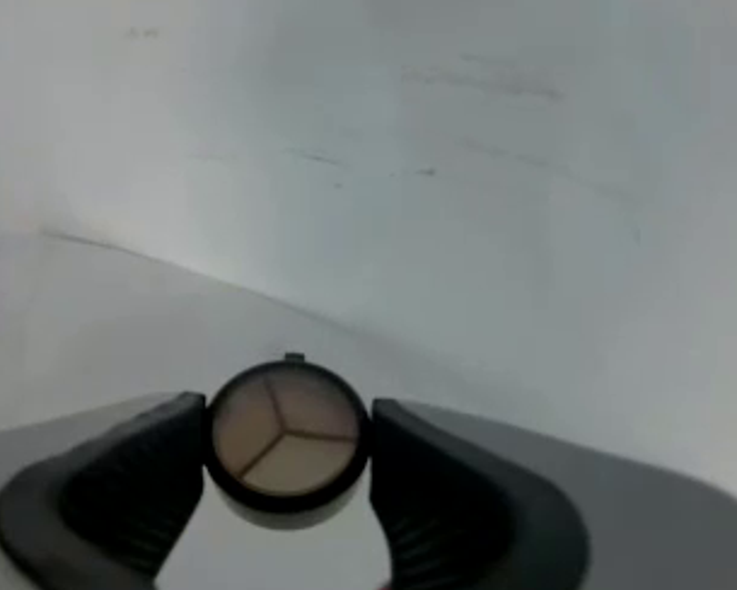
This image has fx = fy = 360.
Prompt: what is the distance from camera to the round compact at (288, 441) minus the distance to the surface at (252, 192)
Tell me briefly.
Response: Looks like -27.8 cm.

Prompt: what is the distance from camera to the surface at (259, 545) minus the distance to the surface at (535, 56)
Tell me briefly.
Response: Looks like -6.1 cm.

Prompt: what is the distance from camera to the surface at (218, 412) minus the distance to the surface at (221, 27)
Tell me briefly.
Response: Looks like -20.4 cm.

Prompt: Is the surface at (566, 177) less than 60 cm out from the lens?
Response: Yes

